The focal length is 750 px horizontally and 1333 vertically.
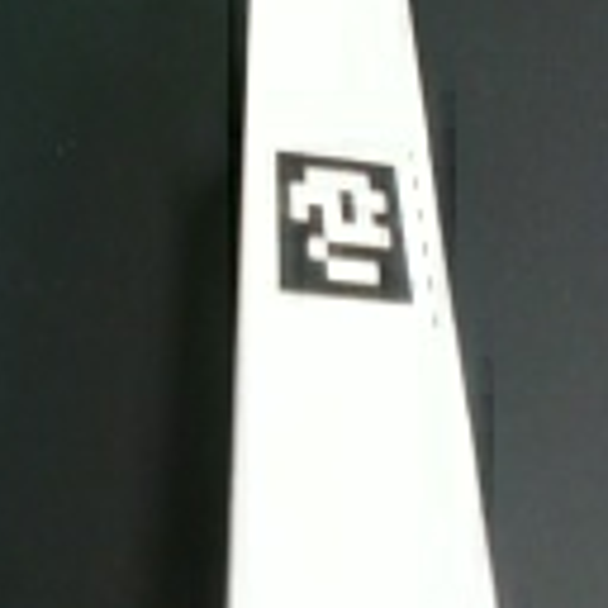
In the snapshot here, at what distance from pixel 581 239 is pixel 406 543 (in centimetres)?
10.3

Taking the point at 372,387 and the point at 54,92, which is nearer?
the point at 372,387

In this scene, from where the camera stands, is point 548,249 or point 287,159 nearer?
point 287,159

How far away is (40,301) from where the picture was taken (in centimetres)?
14.3

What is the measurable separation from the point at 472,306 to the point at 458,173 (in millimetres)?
28

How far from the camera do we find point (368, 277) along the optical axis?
0.108m

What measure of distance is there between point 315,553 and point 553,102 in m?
0.138

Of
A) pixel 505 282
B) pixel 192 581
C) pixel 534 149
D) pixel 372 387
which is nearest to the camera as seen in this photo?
pixel 372 387

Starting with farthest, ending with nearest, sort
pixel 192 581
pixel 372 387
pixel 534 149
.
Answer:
pixel 534 149, pixel 192 581, pixel 372 387

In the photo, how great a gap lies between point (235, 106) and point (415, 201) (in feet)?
0.239

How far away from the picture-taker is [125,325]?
143 mm

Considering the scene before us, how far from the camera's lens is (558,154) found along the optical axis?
0.188m

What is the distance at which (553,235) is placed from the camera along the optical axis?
17.3cm

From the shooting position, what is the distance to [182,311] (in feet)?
0.482

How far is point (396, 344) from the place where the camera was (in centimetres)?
10.2

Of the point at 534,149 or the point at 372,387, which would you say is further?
the point at 534,149

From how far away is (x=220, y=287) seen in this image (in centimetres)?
15.1

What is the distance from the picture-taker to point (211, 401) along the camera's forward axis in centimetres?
13.8

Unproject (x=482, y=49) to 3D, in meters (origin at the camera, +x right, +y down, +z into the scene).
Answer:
(0.048, -0.039, 0.207)

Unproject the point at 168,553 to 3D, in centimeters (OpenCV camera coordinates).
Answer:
(-2.2, 2.3, 12.2)

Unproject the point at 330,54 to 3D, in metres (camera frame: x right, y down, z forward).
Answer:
(0.005, -0.026, 0.137)

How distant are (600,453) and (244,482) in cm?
8.4

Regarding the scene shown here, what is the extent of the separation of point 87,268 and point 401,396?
77 mm
